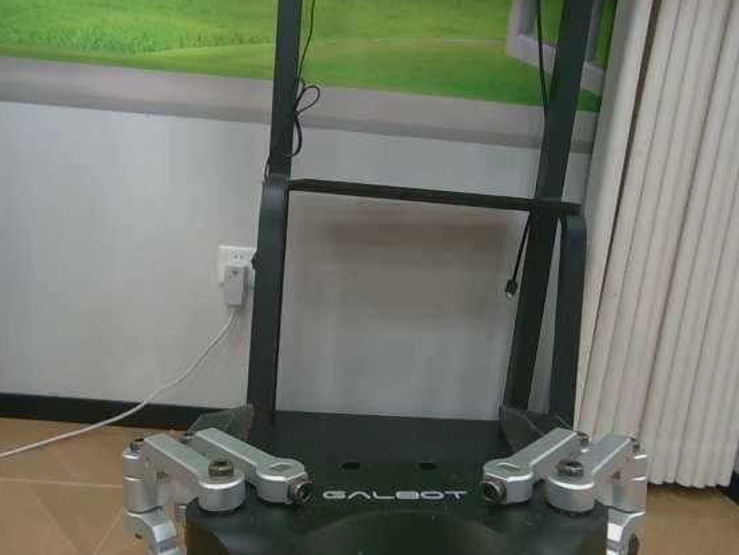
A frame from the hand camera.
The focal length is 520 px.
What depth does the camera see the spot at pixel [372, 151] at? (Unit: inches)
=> about 43.2 in
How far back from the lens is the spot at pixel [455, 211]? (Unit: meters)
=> about 1.128 m
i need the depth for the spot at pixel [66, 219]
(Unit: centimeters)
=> about 107.5 cm
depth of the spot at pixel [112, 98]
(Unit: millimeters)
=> about 1039 mm
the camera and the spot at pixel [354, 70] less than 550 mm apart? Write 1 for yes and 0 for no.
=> 0
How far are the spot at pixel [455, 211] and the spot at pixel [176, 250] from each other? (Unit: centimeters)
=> about 60.0 cm
